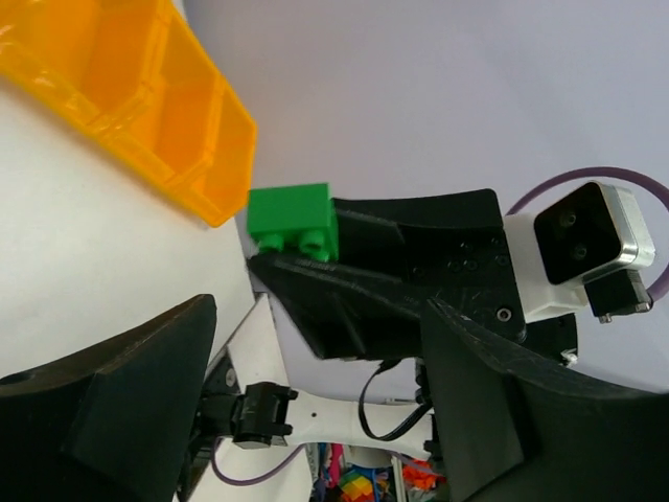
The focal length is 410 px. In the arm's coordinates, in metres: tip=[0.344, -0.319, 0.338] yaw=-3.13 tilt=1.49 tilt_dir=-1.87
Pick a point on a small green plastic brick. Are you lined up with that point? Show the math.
Small green plastic brick: at (289, 219)
Going straight down, the gripper lands: left of the picture
Error right in the picture ≈ -0.013 m (measured parallel to the ground, though from here the point appears right of the landing spot)
Error up in the picture ≈ 0.029 m
Picture right, in the arm's axes = (cos(yaw), sin(yaw)) = (cos(-3.13), sin(-3.13)) = (-1.000, -0.012)
Picture up, in the arm's axes = (-sin(yaw), cos(yaw)) = (0.012, -1.000)
Move = error right × picture right + error up × picture up = -0.013 × (-1.000, -0.012) + 0.029 × (0.012, -1.000) = (0.013, -0.029) m
Target = tip + move = (0.344, -0.319) + (0.013, -0.029) = (0.357, -0.348) m
Distance to move = √(0.013² + (-0.029)²) = 0.032 m
Lined up (within 0.02 m)? 0.032 ≥ 0.02, so no
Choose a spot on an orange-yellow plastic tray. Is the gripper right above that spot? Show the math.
Orange-yellow plastic tray: at (119, 67)
Going straight down, the gripper lands: left of the picture
Error right in the picture ≈ 0.113 m
Error up in the picture ≈ 0.290 m
Picture right, in the arm's axes = (cos(yaw), sin(yaw)) = (cos(-3.13), sin(-3.13)) = (-1.000, -0.012)
Picture up, in the arm's axes = (-sin(yaw), cos(yaw)) = (0.012, -1.000)
Move = error right × picture right + error up × picture up = 0.113 × (-1.000, -0.012) + 0.290 × (0.012, -1.000) = (-0.110, -0.291) m
Target = tip + move = (0.344, -0.319) + (-0.110, -0.291) = (0.234, -0.610) m
Distance to move = √((-0.110)² + (-0.291)²) = 0.311 m
Lined up (within 0.02 m)? 0.311 ≥ 0.02, so no
